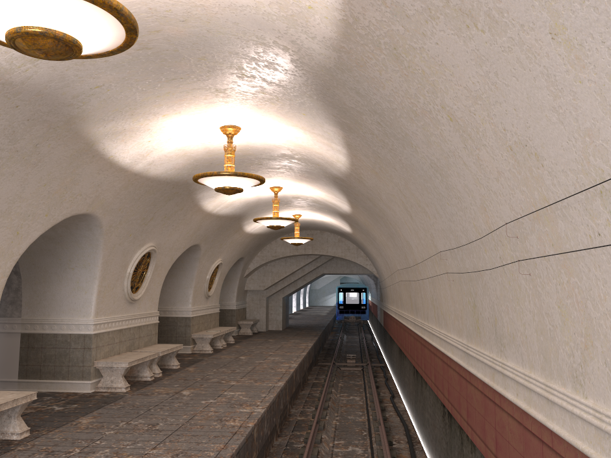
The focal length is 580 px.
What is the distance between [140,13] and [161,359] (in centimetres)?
947

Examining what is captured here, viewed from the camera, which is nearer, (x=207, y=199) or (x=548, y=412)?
(x=548, y=412)

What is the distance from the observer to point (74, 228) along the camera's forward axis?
9.28 metres

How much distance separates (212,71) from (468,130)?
3312mm

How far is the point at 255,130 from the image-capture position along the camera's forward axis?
817 centimetres

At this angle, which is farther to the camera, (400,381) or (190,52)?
(400,381)

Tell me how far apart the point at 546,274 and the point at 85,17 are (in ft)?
9.39

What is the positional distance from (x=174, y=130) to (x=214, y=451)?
4.14 m

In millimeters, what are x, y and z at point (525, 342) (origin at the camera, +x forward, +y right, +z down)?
(3801, 1444, 742)

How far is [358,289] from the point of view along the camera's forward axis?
125ft

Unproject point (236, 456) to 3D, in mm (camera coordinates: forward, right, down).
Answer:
(6435, -763, 2530)

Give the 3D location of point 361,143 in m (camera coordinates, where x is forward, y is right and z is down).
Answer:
(6.51, 0.64, -0.96)

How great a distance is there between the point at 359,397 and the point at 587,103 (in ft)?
47.3

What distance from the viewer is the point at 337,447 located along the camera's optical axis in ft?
35.1

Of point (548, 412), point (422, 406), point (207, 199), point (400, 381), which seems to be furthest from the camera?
point (400, 381)

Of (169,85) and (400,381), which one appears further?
(400,381)

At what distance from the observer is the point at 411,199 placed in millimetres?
6581

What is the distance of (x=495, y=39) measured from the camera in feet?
8.13

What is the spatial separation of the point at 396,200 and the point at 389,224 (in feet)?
7.68

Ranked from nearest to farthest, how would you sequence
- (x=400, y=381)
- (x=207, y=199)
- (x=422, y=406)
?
(x=422, y=406) → (x=207, y=199) → (x=400, y=381)

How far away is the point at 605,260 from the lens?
2.42m

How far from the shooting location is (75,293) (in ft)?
32.5

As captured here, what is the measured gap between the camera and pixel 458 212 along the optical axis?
4.79 m
